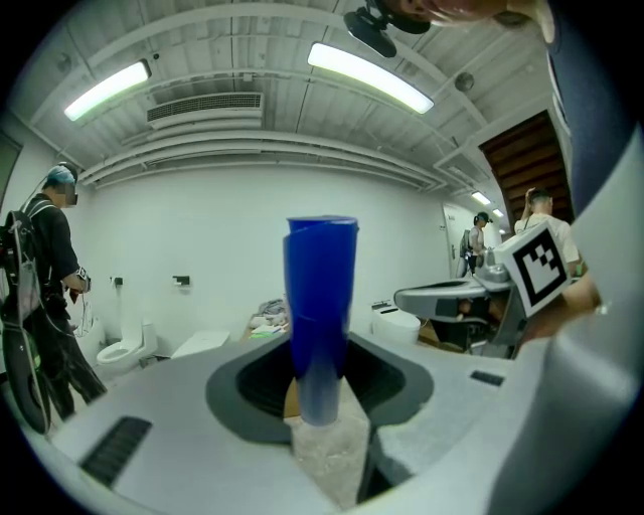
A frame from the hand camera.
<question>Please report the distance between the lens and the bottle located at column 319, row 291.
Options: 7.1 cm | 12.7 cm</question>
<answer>7.1 cm</answer>
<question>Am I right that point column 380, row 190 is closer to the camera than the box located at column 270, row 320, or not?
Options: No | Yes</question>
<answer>No</answer>
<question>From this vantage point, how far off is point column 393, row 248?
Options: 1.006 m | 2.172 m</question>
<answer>2.172 m</answer>
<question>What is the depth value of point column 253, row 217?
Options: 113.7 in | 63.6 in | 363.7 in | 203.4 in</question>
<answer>63.6 in</answer>
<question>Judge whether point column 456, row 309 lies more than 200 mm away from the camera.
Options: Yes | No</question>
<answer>No</answer>
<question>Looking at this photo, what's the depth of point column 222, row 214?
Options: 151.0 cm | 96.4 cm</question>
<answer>151.0 cm</answer>
